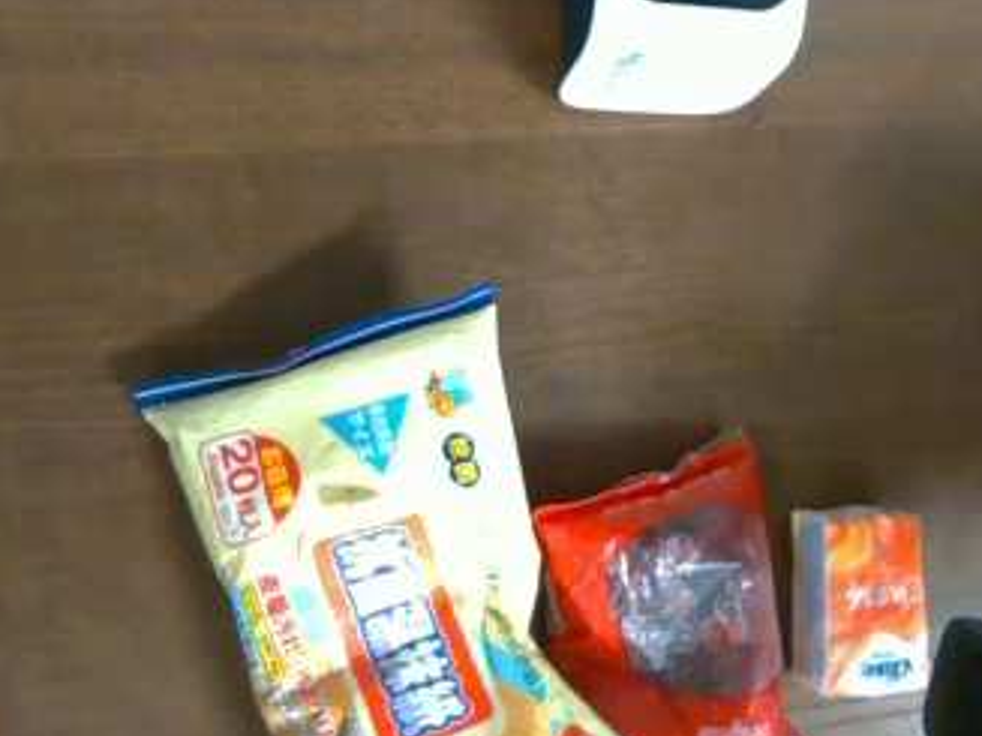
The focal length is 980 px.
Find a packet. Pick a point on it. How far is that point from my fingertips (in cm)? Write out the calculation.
Where the fingertips would meet: pixel (447, 681), depth ~ 9.5 cm
Packet: pixel (343, 449), depth ~ 35.2 cm
Forward = object depth - fingertip depth = 35.2 - 9.5 = 25.7 cm
Right of the fingertips ~ -4.0 cm
Down from the fingertips ~ 0.7 cm
Distance = sqrt(forward**2 + right**2 + down**2) = sqrt(25.7**2 + (-4.0)**2 + 0.7**2) = 26.0 cm
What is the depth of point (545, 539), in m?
0.374
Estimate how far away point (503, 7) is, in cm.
42.6
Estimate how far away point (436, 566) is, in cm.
35.9
